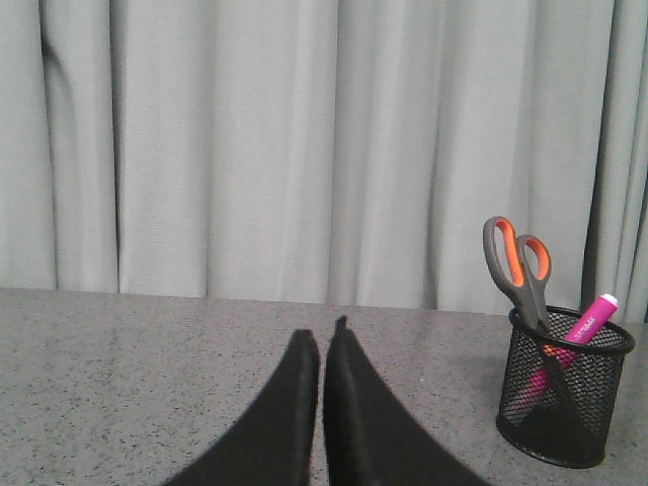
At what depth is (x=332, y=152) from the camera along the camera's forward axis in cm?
62.9

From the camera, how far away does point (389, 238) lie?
2.164 feet

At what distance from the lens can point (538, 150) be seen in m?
0.700

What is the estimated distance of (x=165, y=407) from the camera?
39.9cm

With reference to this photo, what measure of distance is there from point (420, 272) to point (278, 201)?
0.219m

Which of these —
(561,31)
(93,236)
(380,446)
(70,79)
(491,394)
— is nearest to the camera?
(380,446)

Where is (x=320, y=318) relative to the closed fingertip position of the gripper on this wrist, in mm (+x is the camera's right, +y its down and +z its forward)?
(-5, 84, 498)

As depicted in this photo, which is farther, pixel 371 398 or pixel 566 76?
pixel 566 76

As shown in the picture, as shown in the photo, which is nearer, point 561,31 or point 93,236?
point 93,236

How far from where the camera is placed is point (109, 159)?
60.3 centimetres

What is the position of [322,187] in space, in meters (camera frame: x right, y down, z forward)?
(-0.003, -0.045, 0.629)

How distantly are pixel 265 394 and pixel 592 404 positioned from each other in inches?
14.34

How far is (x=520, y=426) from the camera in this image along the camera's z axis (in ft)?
1.289

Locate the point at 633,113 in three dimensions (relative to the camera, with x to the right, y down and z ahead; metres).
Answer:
(0.410, -0.145, 0.669)

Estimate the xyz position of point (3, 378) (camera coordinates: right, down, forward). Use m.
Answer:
(-0.268, 0.129, 0.420)

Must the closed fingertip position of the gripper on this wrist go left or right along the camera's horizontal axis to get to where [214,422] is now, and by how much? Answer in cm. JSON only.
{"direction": "left", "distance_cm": 8.4}

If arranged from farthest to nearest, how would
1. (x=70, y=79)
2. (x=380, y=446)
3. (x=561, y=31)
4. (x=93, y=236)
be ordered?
(x=561, y=31) > (x=93, y=236) > (x=70, y=79) > (x=380, y=446)

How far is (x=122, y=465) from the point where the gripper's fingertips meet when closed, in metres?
0.280

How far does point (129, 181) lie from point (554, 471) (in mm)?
521

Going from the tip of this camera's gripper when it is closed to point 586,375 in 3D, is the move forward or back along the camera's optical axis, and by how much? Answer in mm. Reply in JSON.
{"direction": "forward", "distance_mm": 246}

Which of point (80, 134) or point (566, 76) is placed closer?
point (80, 134)

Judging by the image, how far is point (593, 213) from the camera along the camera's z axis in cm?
72.9

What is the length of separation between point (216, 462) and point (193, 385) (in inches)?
15.77

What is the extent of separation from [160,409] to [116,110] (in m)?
0.363

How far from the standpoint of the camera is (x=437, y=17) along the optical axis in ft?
2.052

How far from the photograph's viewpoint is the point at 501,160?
0.650m

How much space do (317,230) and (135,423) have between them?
0.329 meters
